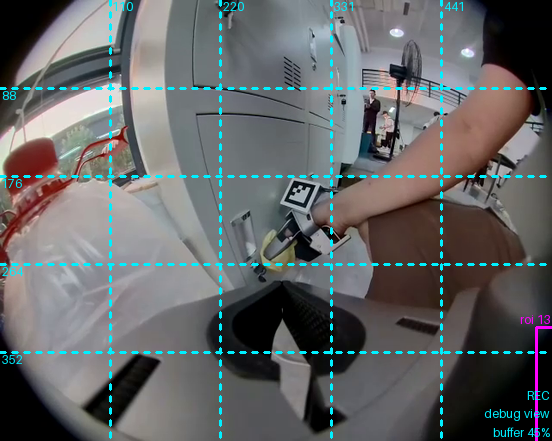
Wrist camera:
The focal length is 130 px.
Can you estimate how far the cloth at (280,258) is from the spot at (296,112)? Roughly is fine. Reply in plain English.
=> 33 centimetres or so.
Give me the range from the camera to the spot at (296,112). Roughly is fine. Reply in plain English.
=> It's 24 centimetres away.
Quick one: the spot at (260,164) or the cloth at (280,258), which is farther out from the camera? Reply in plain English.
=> The cloth at (280,258).
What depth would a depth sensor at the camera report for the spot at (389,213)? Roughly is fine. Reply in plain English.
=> It's 19 centimetres away.
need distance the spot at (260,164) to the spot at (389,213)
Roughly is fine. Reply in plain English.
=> It comes to 24 centimetres.
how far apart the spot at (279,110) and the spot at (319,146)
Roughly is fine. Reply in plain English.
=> Roughly 25 centimetres.
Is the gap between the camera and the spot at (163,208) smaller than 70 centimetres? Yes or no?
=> yes
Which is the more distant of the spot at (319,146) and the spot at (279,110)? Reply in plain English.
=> The spot at (319,146) is more distant.
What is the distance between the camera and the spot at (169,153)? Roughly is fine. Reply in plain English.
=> Around 12 centimetres.
